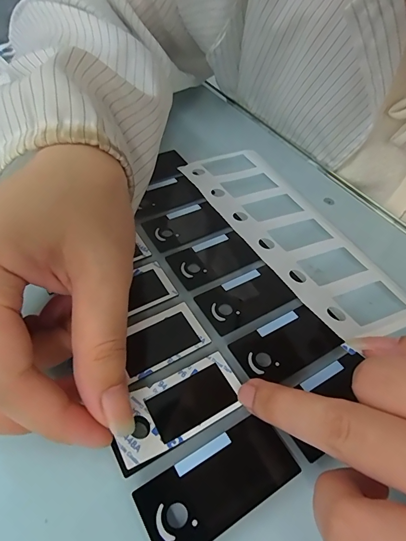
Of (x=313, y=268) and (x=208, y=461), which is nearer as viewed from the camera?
(x=208, y=461)

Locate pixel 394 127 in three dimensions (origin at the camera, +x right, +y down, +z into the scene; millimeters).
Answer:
(124, -92, 231)

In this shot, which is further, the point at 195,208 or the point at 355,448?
the point at 195,208

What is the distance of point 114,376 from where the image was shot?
13.2 cm

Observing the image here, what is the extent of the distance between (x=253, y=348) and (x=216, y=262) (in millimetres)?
58

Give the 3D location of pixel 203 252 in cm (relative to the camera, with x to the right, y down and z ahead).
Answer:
(0.0, -1.0, 21.3)

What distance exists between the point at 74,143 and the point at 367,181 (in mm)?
210

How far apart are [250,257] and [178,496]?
128 millimetres

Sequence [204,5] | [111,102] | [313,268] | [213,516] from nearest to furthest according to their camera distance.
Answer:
1. [213,516]
2. [111,102]
3. [313,268]
4. [204,5]

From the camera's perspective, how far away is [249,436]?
148mm

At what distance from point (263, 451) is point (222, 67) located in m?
0.287

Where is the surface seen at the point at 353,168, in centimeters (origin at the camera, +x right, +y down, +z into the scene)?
(11.1, -7.5, 26.5)

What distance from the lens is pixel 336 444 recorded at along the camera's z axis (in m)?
0.109

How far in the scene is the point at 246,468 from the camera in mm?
140

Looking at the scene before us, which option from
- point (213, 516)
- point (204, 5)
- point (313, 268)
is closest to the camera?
point (213, 516)

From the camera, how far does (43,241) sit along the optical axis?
0.123m

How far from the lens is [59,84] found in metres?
0.154

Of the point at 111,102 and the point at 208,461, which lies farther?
the point at 111,102

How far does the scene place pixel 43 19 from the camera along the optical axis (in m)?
0.245

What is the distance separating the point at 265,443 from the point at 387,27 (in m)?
0.212

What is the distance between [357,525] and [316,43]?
9.63 inches

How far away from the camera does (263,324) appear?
0.184 metres

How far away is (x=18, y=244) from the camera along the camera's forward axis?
117mm
